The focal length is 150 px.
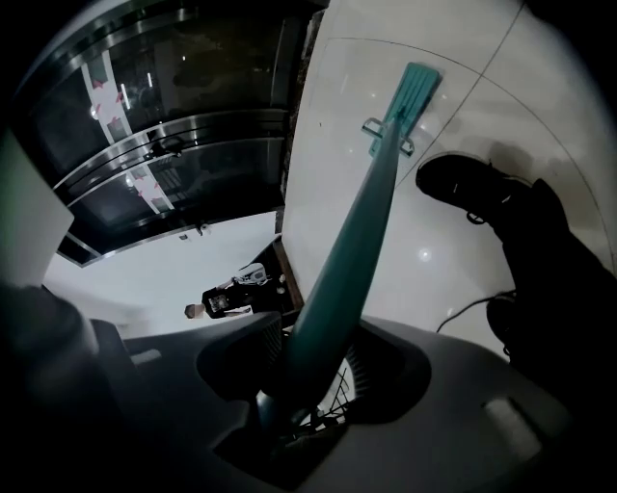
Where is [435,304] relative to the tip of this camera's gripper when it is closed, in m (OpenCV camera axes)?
(0.409, 0.143, 0.253)

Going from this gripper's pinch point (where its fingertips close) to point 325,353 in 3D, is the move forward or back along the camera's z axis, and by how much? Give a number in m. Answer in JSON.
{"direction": "back", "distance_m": 0.030}

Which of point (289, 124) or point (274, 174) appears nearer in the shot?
point (289, 124)

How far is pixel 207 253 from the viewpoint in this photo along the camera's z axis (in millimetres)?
1816

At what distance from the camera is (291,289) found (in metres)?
2.000

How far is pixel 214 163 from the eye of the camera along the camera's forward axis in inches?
40.29

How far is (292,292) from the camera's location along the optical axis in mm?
1987

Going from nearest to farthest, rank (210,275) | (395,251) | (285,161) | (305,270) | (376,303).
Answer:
(395,251) → (376,303) → (285,161) → (305,270) → (210,275)

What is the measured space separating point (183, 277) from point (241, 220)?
1.591m

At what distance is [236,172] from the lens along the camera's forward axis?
121.3 centimetres

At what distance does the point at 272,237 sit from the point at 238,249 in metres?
0.548

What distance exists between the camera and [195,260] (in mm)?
1808

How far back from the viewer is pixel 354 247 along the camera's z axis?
0.099 meters

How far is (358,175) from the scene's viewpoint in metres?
0.554

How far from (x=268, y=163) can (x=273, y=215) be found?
621mm

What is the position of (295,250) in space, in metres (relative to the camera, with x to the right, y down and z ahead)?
(-0.163, 0.085, 1.697)

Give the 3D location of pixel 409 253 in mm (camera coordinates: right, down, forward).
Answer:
(332, 34, 429)

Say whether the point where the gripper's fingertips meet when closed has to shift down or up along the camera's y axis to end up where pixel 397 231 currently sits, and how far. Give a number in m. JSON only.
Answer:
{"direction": "up", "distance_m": 0.094}

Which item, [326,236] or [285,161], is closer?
[326,236]

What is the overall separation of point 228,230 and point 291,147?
1.167m

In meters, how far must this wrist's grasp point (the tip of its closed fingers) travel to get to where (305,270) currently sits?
1.447

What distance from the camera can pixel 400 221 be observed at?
17.15 inches

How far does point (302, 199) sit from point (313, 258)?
0.500 m

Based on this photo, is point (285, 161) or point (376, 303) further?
point (285, 161)

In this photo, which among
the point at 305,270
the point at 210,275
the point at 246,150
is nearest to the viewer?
the point at 246,150

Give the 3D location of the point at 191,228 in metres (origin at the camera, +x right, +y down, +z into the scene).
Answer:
(-1.269, -0.161, 1.313)

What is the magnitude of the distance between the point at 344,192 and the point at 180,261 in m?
2.288
